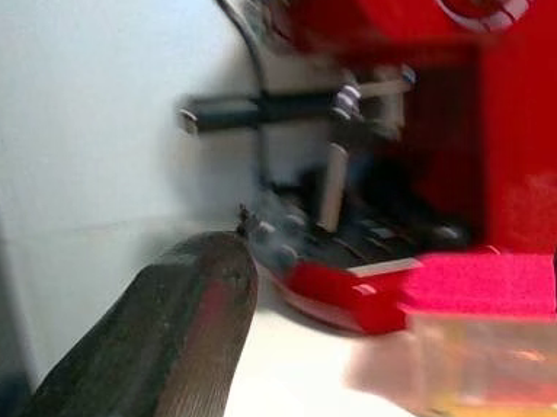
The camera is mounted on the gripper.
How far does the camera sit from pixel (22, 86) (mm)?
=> 548 mm
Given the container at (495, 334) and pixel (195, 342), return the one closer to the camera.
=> Pixel (195, 342)
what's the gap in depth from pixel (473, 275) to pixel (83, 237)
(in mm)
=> 283 mm
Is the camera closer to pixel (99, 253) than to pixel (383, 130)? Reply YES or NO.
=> NO
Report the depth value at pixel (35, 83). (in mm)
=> 550 mm
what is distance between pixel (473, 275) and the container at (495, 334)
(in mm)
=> 43 mm
